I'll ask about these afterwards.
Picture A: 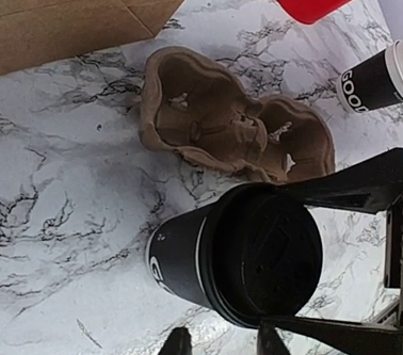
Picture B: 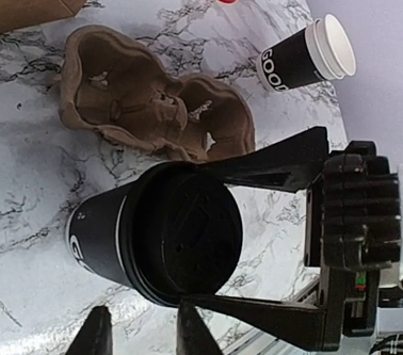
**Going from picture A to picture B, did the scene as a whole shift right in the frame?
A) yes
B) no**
B) no

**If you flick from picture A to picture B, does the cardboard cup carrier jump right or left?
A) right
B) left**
B) left

